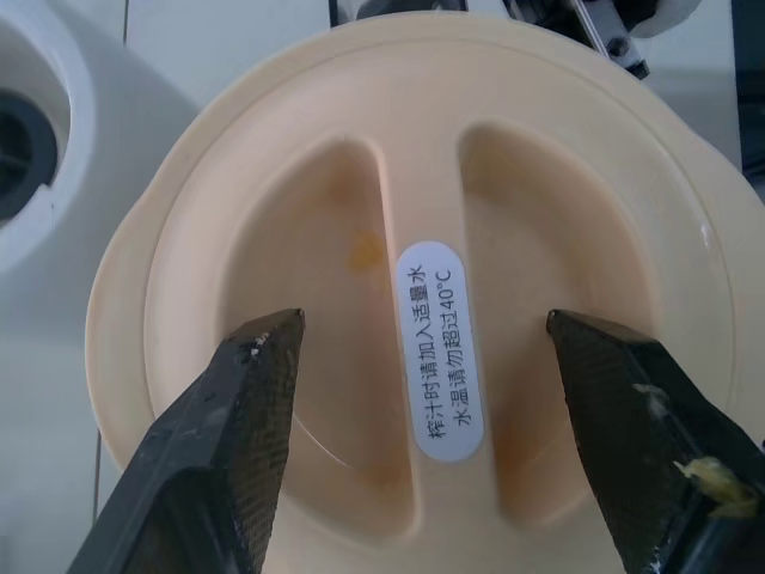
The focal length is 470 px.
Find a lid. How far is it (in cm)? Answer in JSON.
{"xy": [428, 179], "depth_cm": 9.7}
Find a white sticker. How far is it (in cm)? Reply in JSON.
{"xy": [432, 289], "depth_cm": 9.0}
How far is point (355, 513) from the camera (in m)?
0.095
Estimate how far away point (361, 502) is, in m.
0.098
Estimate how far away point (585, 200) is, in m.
0.104
